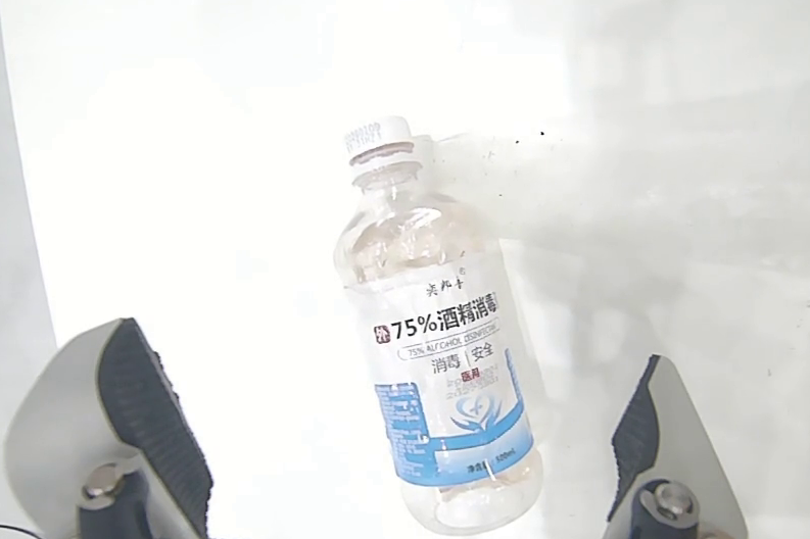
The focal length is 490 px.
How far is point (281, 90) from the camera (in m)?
0.245
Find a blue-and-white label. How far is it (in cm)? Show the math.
Position in the image: (440, 333)
Edges: (424, 269), (477, 479)
Size in the image = √((477 − 424)² + (479 − 269)²) = 217 px
True size ≈ 8.9 cm
Depth = focal length × true size ÷ size in the image = 490 × 8.9 ÷ 217 = 20.1 cm
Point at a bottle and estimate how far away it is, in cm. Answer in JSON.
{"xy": [418, 262], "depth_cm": 18.6}
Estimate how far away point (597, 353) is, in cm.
24.1
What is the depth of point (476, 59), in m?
0.224
